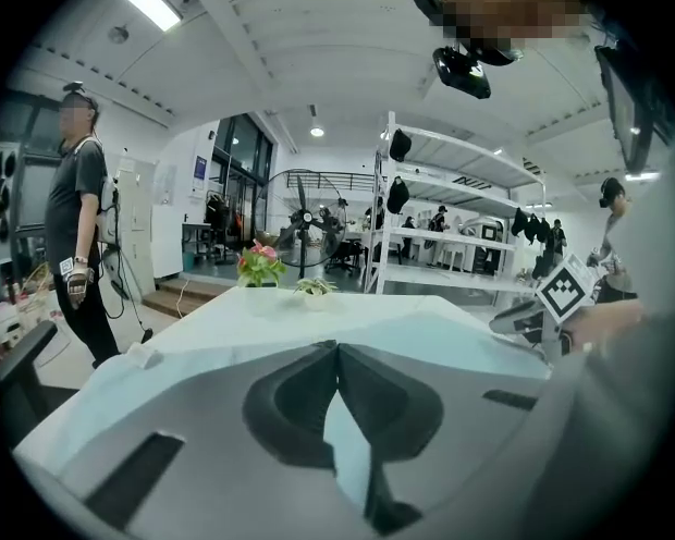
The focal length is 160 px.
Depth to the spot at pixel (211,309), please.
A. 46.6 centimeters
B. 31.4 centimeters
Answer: B.
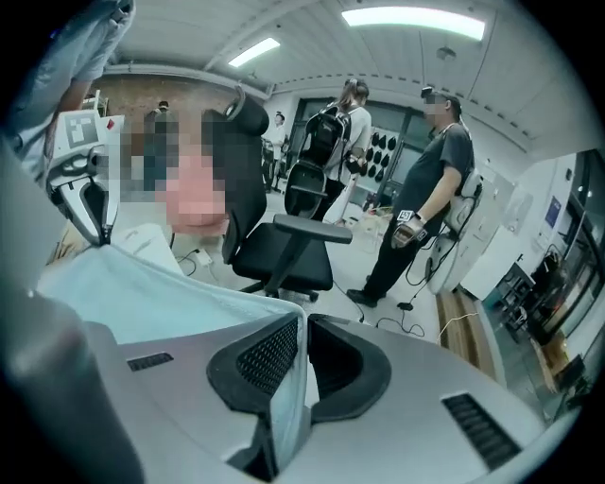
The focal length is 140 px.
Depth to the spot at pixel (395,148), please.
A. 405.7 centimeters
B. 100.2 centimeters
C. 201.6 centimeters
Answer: C.
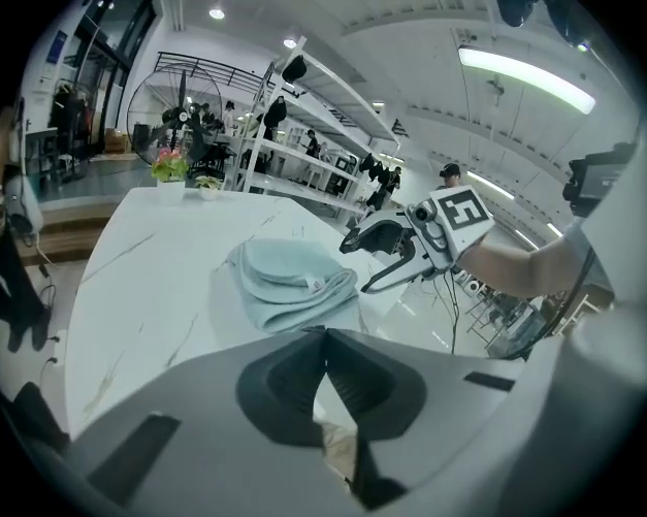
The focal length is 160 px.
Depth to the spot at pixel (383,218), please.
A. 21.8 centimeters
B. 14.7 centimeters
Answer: A.
